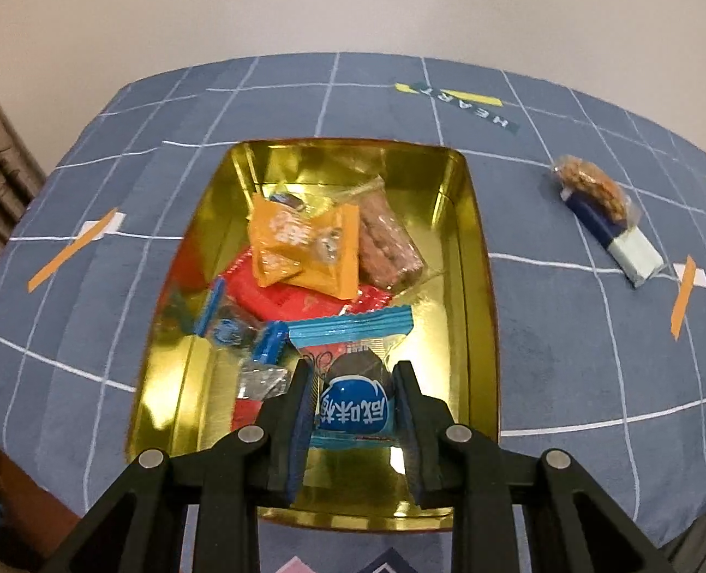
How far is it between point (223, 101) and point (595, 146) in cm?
47.3

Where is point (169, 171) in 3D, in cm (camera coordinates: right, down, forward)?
(-18.3, -11.4, 28.6)

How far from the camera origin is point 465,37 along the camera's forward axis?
0.369m

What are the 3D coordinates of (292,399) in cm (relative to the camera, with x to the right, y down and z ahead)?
(-1.7, 3.2, 9.0)

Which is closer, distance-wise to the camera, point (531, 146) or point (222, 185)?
point (222, 185)

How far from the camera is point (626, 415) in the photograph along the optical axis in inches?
6.56

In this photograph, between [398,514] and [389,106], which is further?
[389,106]

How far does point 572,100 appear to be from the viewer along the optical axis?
374 mm

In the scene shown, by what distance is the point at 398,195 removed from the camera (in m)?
0.261

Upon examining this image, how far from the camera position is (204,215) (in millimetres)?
201

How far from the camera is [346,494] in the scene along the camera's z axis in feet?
0.521

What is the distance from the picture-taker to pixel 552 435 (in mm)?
168

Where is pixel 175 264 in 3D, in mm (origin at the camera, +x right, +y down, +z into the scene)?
(-102, -13, 175)

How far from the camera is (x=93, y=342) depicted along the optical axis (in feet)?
0.648

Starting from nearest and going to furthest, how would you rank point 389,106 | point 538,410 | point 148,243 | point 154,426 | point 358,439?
point 358,439 < point 154,426 < point 538,410 < point 148,243 < point 389,106

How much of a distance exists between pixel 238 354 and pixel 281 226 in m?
0.080

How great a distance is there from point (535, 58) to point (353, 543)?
606 mm

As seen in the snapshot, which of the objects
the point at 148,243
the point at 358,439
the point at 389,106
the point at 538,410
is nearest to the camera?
the point at 358,439

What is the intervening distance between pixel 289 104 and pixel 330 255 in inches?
9.83

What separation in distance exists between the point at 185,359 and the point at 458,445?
0.568 ft

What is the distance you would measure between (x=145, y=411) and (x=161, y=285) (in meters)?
0.112

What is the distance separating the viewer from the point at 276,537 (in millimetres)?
144

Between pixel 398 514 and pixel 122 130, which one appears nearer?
pixel 398 514
